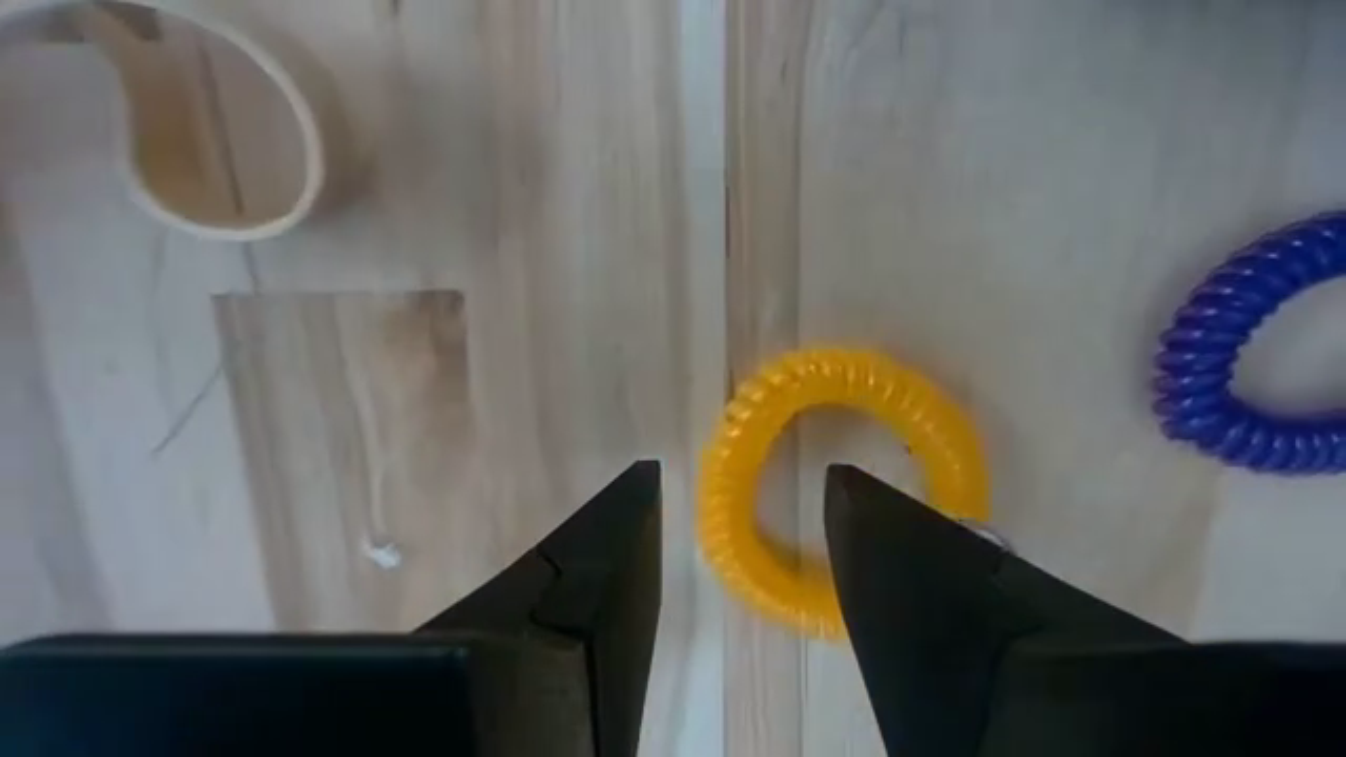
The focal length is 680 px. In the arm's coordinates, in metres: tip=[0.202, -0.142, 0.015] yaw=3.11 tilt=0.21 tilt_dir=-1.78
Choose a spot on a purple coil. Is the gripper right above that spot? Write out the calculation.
Purple coil: pixel (1256, 345)
Where the gripper would land: (733, 485)
Error right in the picture ~ 0.088 m
Error up in the picture ~ 0.025 m
Picture right, in the arm's axes = (cos(yaw), sin(yaw)) = (cos(3.11), sin(3.11)) = (-1.000, 0.032)
Picture up, in the arm's axes = (-sin(yaw), cos(yaw)) = (-0.032, -1.000)
Move = error right * picture right + error up * picture up = 0.088 * (-1.000, 0.032) + 0.025 * (-0.032, -1.000) = (-0.089, -0.022) m
Target = tip + move = (0.202, -0.142) + (-0.089, -0.022) = (0.113, -0.164) m
Distance to move = sqrt((-0.089)**2 + (-0.022)**2) = 0.092 m
Lined up (within 0.02 m)? 0.092 >= 0.02, so no
